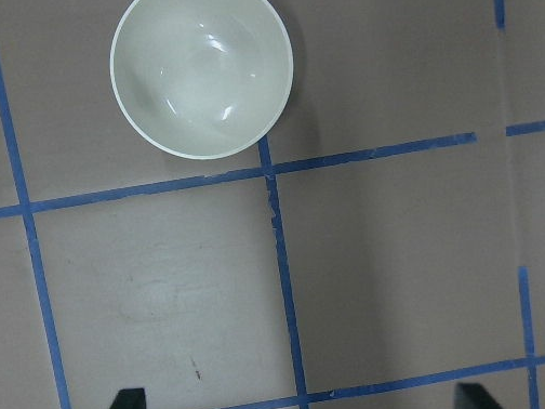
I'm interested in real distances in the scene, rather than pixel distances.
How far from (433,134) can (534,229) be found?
0.474 feet

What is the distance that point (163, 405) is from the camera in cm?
51.0

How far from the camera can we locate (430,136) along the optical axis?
50.0 centimetres

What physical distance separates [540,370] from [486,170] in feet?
0.727

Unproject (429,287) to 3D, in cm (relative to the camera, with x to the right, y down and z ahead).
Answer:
(16.1, 8.5, 51.5)

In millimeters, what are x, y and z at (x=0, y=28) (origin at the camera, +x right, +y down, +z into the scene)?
(-254, -164, 465)

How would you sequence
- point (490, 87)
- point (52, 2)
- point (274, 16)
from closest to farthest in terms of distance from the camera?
point (274, 16) < point (52, 2) < point (490, 87)

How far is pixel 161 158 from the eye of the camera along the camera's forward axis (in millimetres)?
488

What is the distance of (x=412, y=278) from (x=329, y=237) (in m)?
0.096

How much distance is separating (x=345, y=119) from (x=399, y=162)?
6.9 cm

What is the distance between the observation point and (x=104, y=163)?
1.588ft

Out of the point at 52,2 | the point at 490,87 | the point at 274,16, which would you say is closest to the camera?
the point at 274,16

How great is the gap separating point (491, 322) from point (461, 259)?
76mm

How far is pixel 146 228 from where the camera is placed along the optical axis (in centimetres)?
49.2

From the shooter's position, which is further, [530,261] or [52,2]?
[530,261]

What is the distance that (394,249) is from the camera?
0.509m

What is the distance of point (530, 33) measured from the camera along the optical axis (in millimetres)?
496

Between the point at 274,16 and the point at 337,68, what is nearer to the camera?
the point at 274,16

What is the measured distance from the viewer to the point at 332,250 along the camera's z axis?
506 mm

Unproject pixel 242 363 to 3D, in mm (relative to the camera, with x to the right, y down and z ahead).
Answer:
(-31, 163, 511)

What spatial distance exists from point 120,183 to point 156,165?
3.9 centimetres

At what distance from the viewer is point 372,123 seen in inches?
19.52

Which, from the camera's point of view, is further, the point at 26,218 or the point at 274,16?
the point at 26,218
